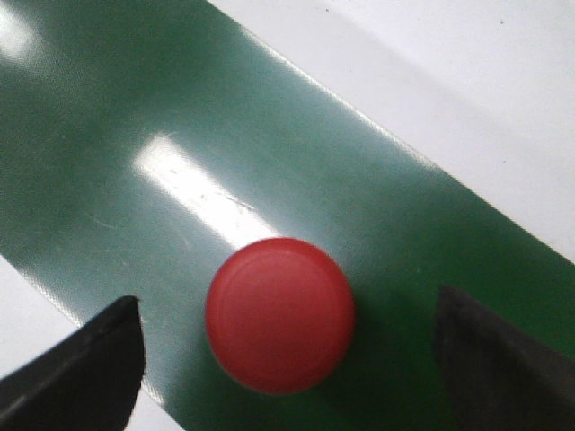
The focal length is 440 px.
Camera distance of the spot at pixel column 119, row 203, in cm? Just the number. 19.7
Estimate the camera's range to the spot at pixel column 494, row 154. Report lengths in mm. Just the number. 266
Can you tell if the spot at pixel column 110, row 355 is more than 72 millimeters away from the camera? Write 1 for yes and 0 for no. 1
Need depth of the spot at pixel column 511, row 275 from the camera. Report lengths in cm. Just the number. 18.1
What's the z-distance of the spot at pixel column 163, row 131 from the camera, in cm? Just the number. 20.3
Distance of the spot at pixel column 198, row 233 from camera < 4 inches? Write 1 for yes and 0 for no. 0
